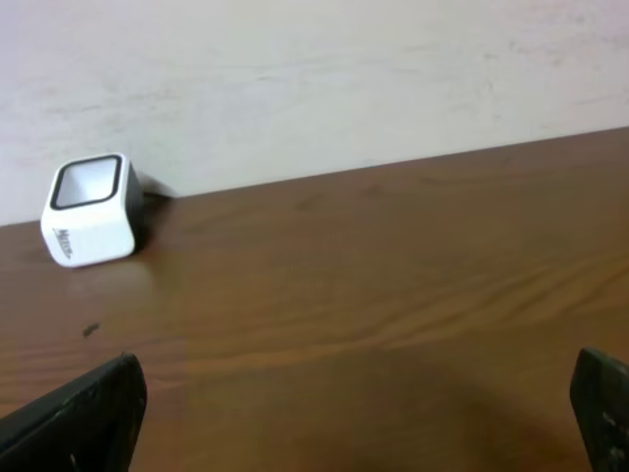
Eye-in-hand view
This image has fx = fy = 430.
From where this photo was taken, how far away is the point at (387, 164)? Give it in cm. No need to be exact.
The camera is 61 cm from the point at (387, 164).
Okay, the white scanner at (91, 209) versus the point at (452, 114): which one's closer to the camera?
Looks like the white scanner at (91, 209).
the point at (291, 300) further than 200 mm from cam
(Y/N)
Y
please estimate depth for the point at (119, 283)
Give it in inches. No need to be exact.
That's 18 in.
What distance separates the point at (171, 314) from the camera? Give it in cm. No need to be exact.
About 40 cm.
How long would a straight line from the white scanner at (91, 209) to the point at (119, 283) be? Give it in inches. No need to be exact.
Just about 3 in.
